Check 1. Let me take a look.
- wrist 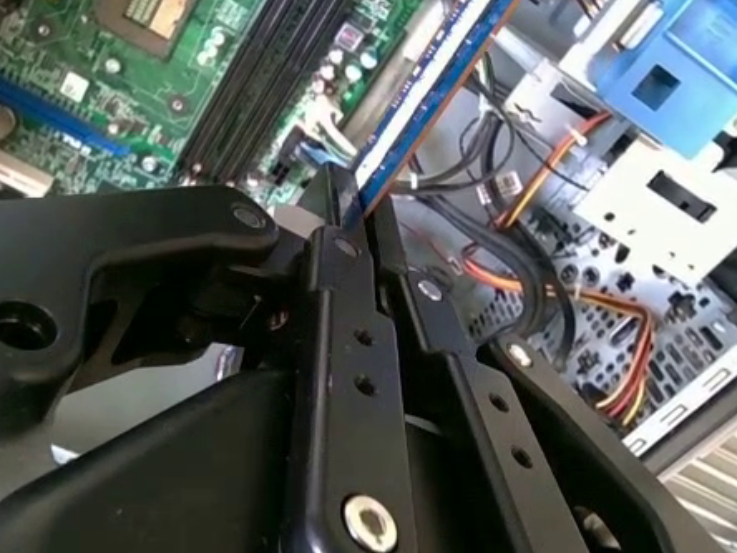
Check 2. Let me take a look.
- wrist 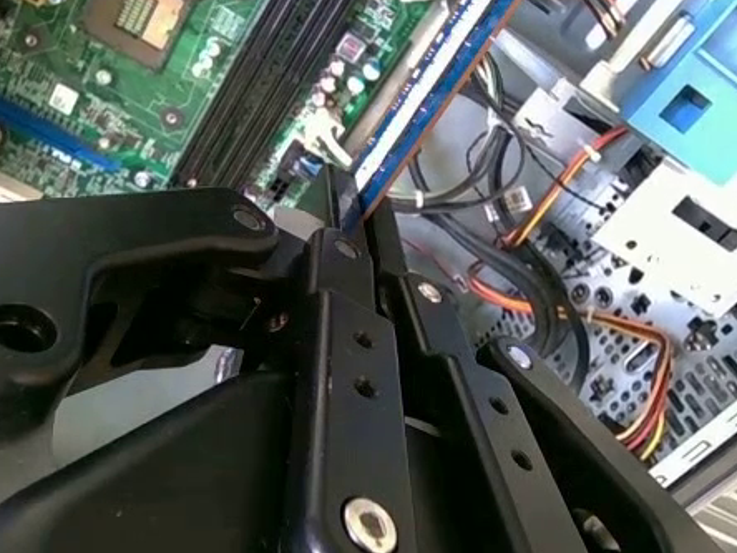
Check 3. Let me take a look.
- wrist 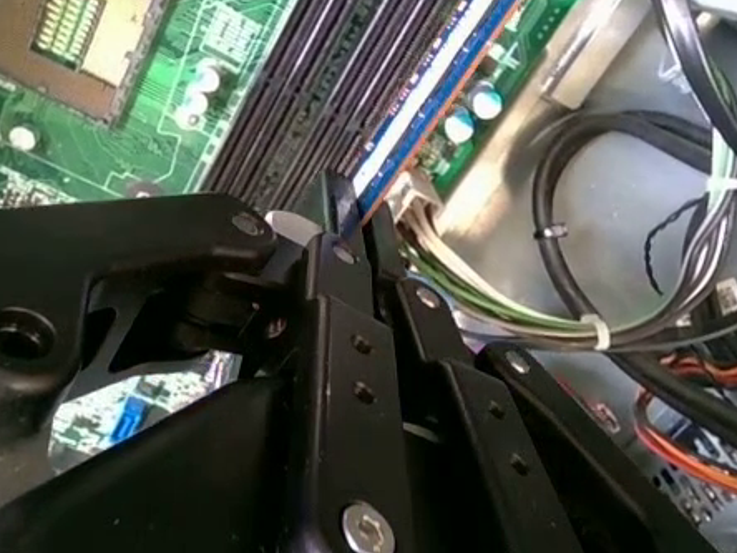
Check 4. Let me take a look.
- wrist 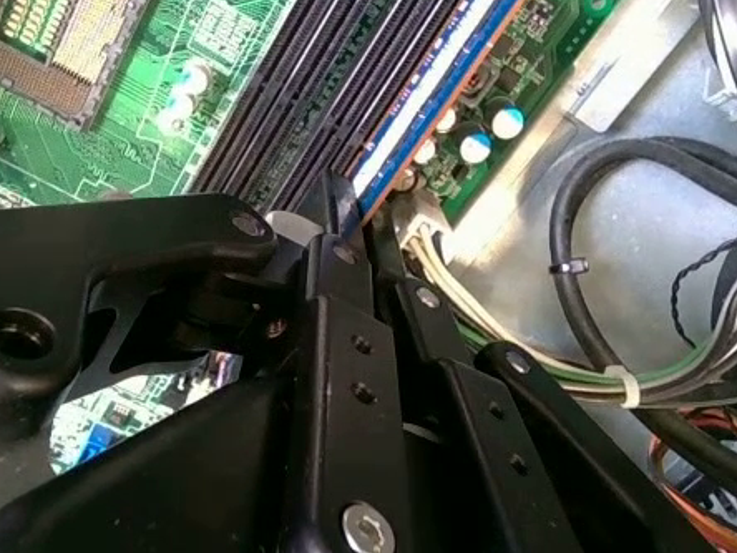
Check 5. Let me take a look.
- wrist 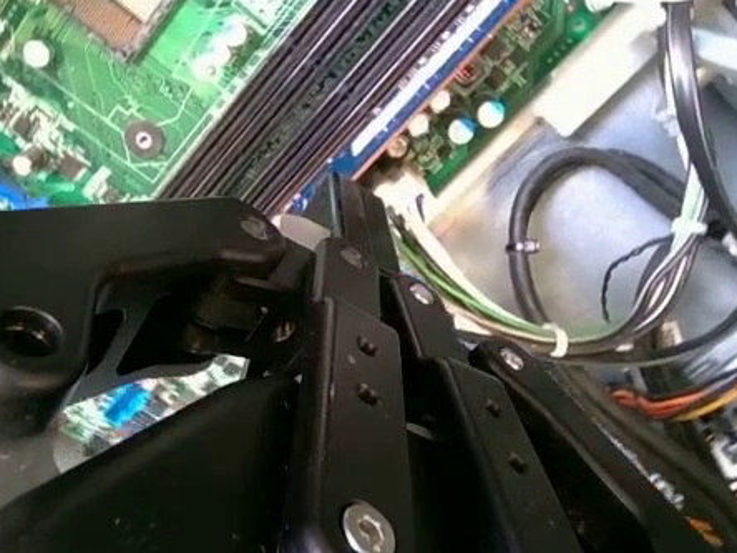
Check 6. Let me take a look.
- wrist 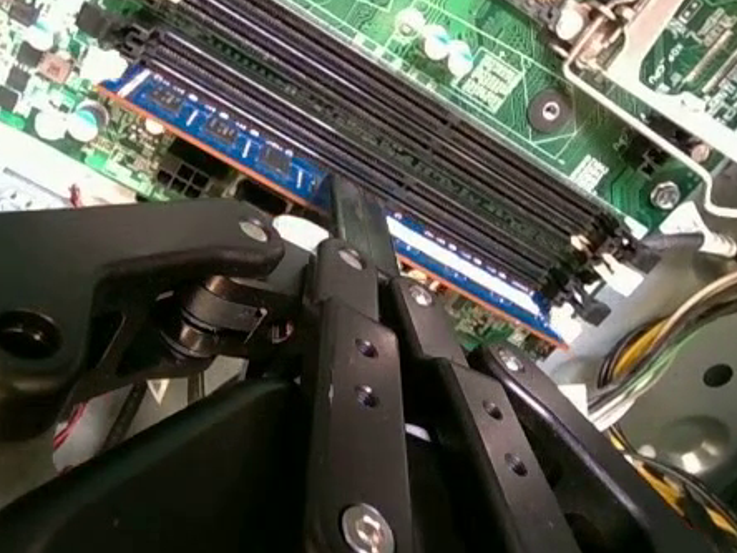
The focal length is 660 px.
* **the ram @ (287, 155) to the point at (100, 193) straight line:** 6.5 centimetres
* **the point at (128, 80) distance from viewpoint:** 15.5 centimetres
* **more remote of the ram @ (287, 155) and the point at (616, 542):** the ram @ (287, 155)
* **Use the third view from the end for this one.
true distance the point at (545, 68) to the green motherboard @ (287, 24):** 6.5 centimetres
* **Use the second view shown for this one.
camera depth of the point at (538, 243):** 38.6 centimetres
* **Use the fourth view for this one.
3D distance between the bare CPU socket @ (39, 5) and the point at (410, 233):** 10.3 centimetres
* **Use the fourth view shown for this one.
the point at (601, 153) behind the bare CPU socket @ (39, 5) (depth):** 4.0 centimetres
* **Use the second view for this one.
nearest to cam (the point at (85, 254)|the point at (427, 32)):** the point at (85, 254)
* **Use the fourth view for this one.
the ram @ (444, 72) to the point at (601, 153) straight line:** 6.4 centimetres
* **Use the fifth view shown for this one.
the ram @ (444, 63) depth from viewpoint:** 16.1 centimetres
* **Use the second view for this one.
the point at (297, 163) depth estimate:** 33.7 centimetres
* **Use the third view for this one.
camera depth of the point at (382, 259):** 13.5 centimetres
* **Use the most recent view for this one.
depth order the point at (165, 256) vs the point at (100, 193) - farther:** the point at (100, 193)
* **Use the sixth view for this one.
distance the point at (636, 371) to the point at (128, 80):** 17.2 centimetres
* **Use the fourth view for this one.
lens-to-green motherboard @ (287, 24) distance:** 15.0 centimetres
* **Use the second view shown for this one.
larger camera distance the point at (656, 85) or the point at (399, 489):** the point at (656, 85)
